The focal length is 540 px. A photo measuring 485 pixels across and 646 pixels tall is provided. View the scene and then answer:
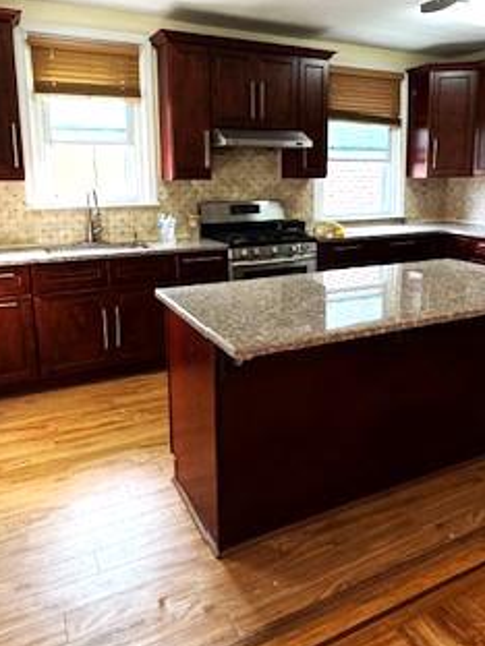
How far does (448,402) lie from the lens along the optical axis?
8.48 feet

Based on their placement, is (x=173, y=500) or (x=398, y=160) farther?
(x=398, y=160)

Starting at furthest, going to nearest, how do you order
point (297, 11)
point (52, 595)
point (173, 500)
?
point (297, 11) → point (173, 500) → point (52, 595)

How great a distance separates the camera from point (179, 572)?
2165 millimetres

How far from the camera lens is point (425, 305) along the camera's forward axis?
7.10 feet

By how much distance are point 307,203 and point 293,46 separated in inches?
55.6

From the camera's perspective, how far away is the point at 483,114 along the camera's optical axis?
4.57 m

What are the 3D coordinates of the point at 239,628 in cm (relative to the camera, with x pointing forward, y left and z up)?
(190, 0, -98)

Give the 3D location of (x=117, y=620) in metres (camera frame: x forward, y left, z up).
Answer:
(1.98, 0.40, -0.97)

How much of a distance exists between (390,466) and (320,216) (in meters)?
3.04

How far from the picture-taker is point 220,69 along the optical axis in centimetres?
399

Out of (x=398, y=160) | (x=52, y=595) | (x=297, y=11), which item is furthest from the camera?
(x=398, y=160)

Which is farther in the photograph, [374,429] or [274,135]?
[274,135]

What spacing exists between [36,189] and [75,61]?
1.00 metres

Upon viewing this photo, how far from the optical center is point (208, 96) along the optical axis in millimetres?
4012

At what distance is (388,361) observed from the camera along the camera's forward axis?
235 centimetres

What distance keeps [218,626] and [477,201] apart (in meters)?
4.71

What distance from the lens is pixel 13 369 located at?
371 cm

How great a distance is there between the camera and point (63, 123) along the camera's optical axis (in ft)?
13.2

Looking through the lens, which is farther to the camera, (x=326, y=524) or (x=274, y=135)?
(x=274, y=135)

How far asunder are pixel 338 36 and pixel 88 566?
4417 mm

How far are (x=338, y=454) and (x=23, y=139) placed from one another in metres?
3.05

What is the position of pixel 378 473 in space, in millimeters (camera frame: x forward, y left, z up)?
(2502, -631, -665)
